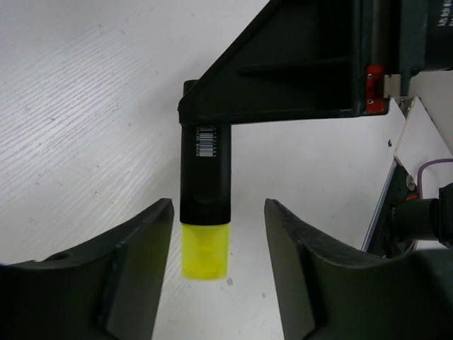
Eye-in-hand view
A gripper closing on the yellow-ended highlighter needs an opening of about 2.6 cm.
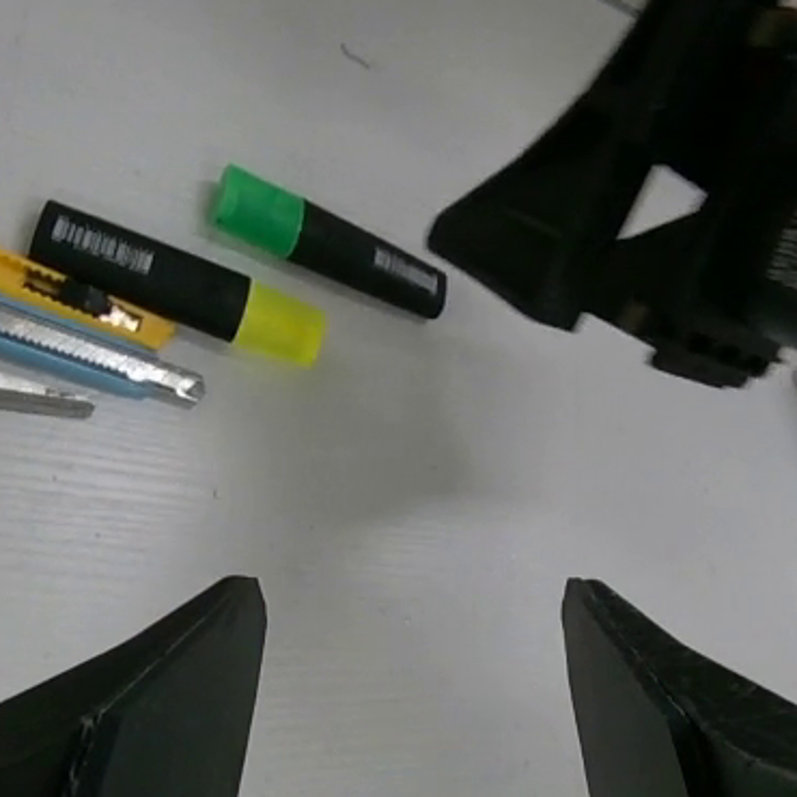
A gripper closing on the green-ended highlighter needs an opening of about 2.5 cm.
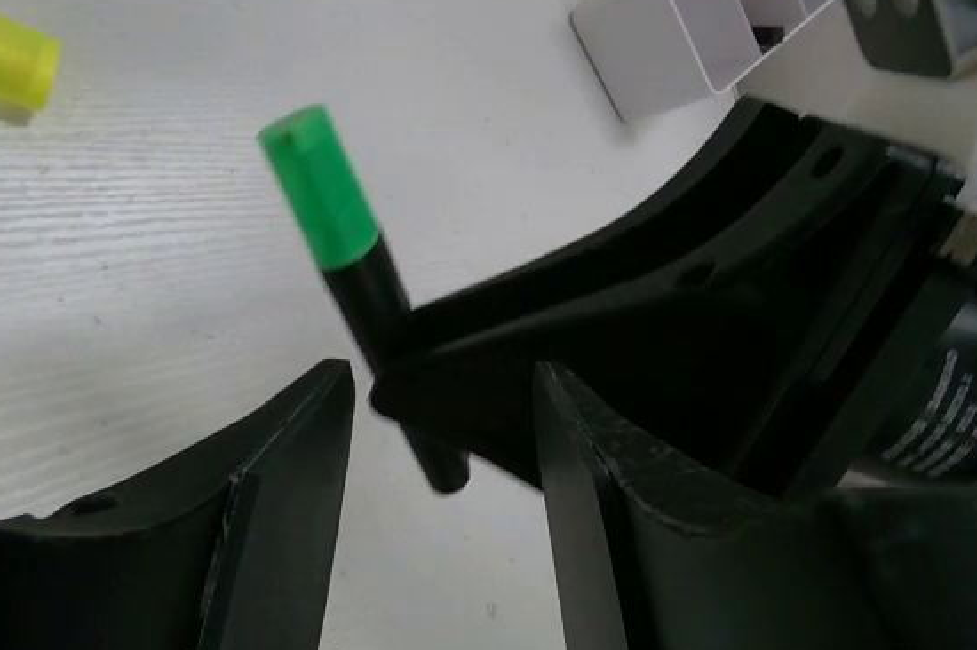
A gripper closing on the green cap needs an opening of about 1.5 cm.
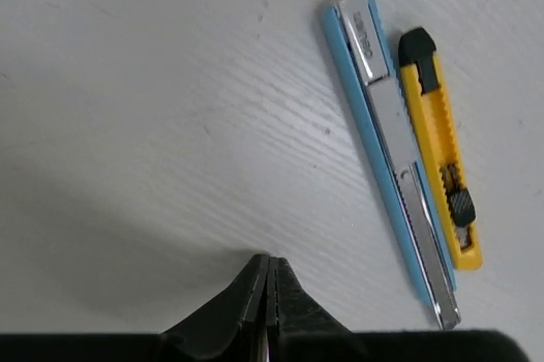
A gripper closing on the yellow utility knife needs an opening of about 1.4 cm.
